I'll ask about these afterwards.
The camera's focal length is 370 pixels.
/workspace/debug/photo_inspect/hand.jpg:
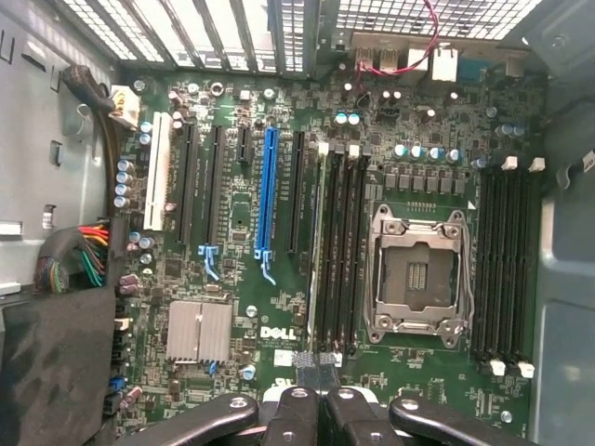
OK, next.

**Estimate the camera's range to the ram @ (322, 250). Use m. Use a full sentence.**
The camera is separated from the ram @ (322, 250) by 0.277 m.

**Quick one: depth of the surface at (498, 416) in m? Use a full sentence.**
The distance from the camera to the surface at (498, 416) comes out to 0.274 m.

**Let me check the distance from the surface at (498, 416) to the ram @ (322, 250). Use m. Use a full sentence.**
The actual distance between the surface at (498, 416) and the ram @ (322, 250) is close to 0.184 m.

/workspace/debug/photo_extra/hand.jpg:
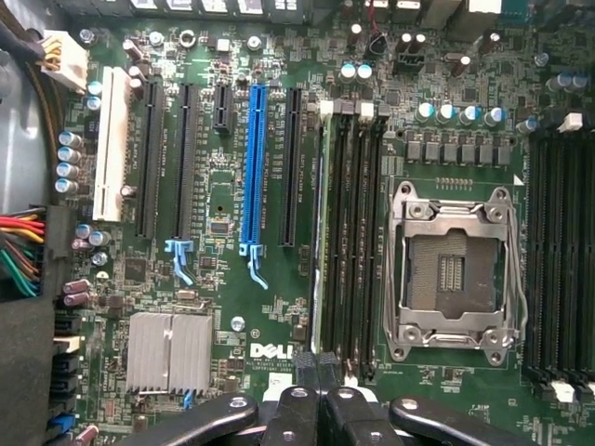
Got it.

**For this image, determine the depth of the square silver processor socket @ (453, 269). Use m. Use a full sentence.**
The square silver processor socket @ (453, 269) lies at roughly 0.212 m from the camera.

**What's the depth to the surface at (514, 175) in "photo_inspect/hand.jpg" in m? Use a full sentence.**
From the lens, the surface at (514, 175) in "photo_inspect/hand.jpg" is about 0.272 m away.

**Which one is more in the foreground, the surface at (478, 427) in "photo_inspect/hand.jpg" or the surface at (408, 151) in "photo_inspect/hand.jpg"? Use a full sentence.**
Between the surface at (478, 427) in "photo_inspect/hand.jpg" and the surface at (408, 151) in "photo_inspect/hand.jpg", the one that comes first in depth is the surface at (478, 427) in "photo_inspect/hand.jpg".

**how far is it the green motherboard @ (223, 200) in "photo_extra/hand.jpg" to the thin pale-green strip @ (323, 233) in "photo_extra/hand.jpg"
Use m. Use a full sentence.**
The direct distance between the green motherboard @ (223, 200) in "photo_extra/hand.jpg" and the thin pale-green strip @ (323, 233) in "photo_extra/hand.jpg" works out to 0.065 m.

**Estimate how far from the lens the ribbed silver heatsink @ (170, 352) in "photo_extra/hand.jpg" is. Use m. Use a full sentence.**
From the look of it, the ribbed silver heatsink @ (170, 352) in "photo_extra/hand.jpg" is 0.203 m from the camera.

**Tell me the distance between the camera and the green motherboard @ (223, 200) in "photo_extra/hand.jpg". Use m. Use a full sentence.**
The z-distance from the camera to the green motherboard @ (223, 200) in "photo_extra/hand.jpg" is 0.216 m.

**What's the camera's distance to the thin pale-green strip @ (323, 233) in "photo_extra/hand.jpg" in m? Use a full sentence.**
The distance between the lens and the thin pale-green strip @ (323, 233) in "photo_extra/hand.jpg" is 0.192 m.

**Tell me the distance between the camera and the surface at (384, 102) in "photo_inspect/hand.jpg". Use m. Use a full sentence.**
The surface at (384, 102) in "photo_inspect/hand.jpg" appears at a camera distance of 0.279 m.

